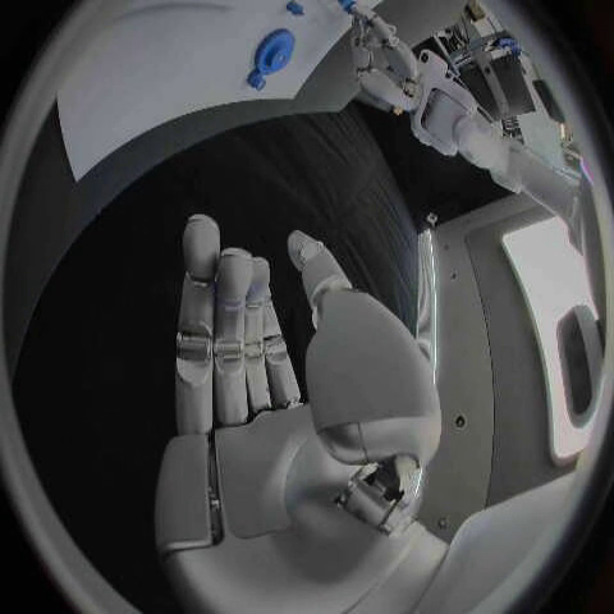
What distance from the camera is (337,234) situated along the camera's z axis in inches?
38.91

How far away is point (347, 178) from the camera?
1.184 meters

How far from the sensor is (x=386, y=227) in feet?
5.140

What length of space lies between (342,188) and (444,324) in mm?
1641

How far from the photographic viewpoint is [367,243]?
1232 mm

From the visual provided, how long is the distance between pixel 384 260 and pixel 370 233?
9.93 inches

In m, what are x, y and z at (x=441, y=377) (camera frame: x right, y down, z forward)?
(1.393, 0.565, 1.334)

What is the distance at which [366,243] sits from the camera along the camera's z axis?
47.97 inches

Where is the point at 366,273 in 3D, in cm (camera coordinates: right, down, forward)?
(45.3, -19.1, 115.6)

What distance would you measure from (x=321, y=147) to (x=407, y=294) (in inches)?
58.55

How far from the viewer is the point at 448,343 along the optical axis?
1.442 metres

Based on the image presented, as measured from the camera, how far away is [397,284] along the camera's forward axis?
1.540 m

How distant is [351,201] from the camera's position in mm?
1160

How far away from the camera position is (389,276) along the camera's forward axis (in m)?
1.431

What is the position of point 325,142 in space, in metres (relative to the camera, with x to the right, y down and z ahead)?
(0.180, -0.999, 1.080)
